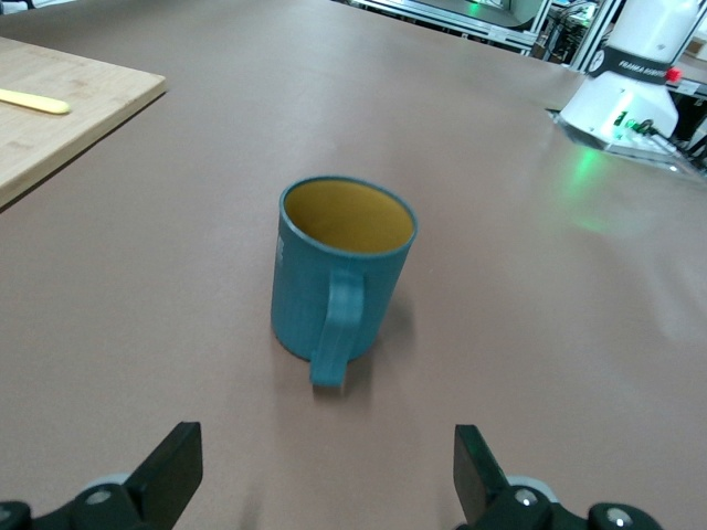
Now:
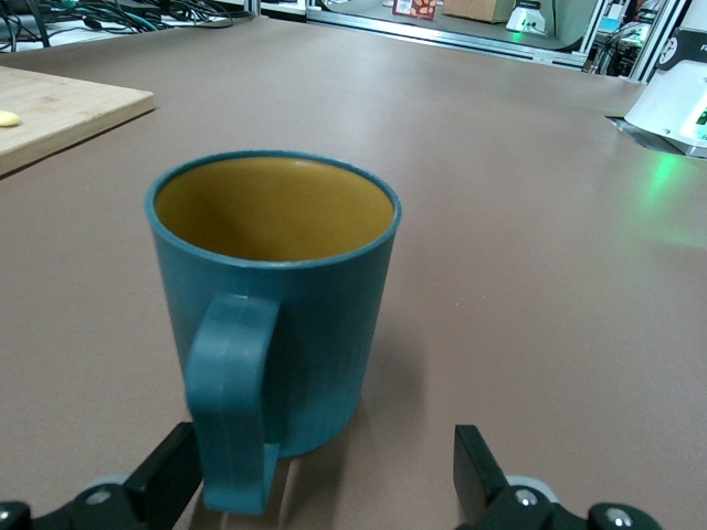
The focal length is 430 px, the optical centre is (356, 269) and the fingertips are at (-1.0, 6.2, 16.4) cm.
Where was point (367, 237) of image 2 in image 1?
[399, 240]
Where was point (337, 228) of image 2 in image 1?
[378, 230]
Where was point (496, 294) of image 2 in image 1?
[458, 265]
